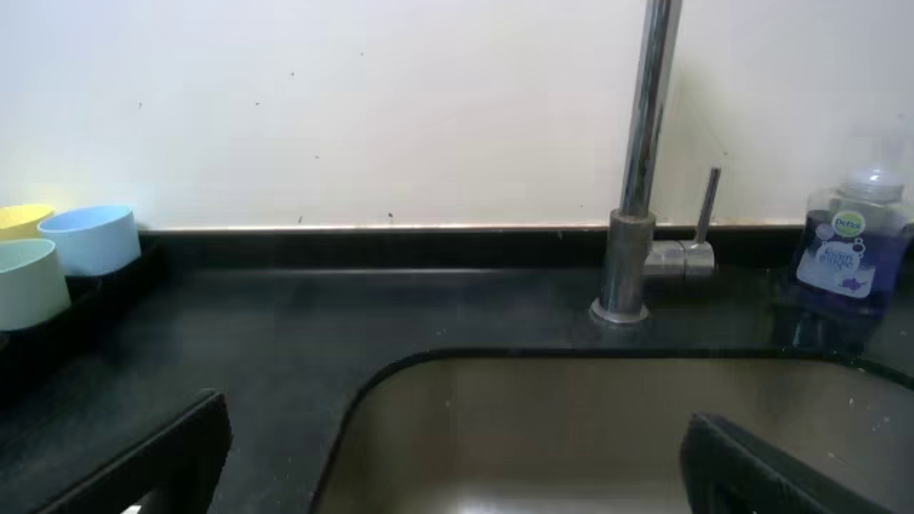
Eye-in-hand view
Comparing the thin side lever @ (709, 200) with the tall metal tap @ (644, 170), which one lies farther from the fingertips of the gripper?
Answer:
The thin side lever
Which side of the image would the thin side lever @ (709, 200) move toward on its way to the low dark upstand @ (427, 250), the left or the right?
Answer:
Left
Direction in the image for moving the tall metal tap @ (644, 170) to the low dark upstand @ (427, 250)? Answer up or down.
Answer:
Down
